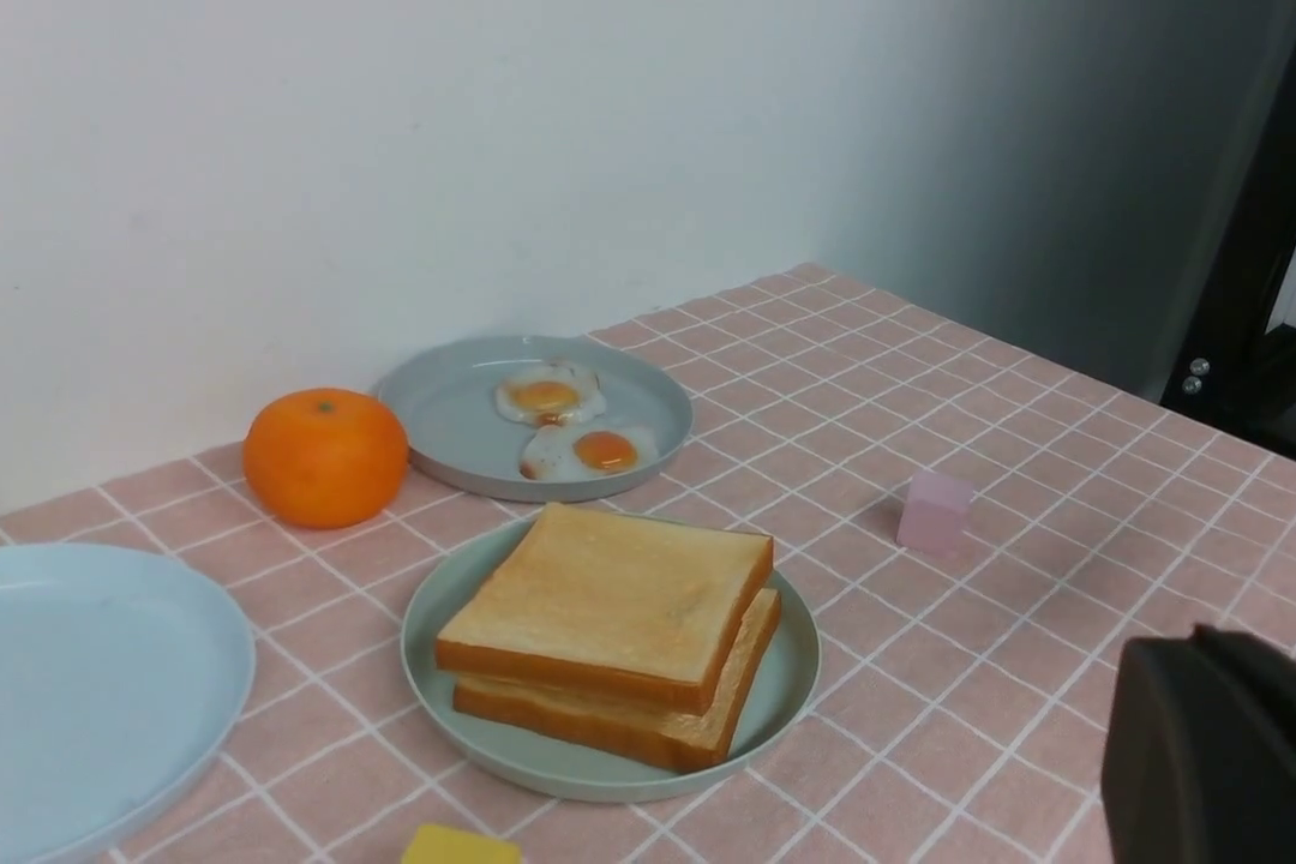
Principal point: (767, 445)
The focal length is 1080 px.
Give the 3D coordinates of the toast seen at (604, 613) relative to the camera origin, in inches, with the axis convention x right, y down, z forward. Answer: (-3.0, 3.1, 19.6)
